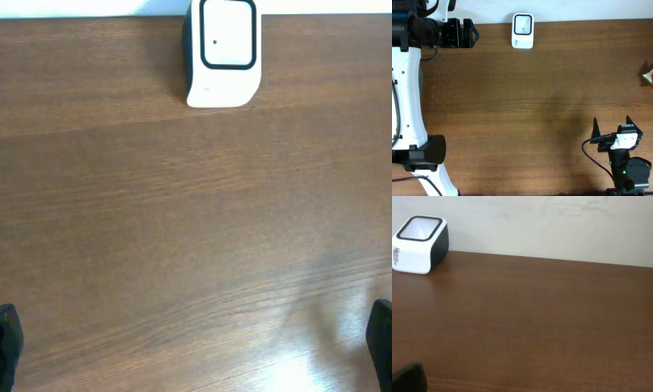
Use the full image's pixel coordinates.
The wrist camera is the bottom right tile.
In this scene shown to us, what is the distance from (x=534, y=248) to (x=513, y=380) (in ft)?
1.293

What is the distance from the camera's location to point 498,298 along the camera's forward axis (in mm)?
461

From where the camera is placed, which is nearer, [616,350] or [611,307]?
[616,350]

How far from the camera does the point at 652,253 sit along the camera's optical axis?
0.598 metres

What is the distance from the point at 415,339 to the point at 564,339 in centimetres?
21.5

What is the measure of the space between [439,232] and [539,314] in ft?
0.942

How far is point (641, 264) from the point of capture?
61.8 cm

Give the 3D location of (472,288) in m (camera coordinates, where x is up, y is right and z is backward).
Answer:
(0.011, -0.096, -0.486)

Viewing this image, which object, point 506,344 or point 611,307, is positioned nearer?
point 506,344

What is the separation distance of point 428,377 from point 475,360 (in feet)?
0.192

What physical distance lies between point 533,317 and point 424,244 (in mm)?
270

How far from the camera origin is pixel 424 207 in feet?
1.958

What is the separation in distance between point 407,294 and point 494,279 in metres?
0.167

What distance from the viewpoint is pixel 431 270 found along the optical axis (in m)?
0.527

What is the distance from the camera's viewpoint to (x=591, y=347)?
357mm

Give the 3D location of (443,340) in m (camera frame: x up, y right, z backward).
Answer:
(-0.066, -0.112, -0.359)

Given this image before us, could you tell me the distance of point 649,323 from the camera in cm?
41.4

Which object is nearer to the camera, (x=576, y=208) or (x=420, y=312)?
(x=420, y=312)

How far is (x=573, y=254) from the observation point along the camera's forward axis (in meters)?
0.623

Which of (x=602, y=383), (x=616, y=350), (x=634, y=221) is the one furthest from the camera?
(x=634, y=221)

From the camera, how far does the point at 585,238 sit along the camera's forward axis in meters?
0.598

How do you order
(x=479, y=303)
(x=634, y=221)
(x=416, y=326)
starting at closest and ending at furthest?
(x=416, y=326), (x=479, y=303), (x=634, y=221)

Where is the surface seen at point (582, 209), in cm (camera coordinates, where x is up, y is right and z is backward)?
(20.1, 14.2, -56.1)
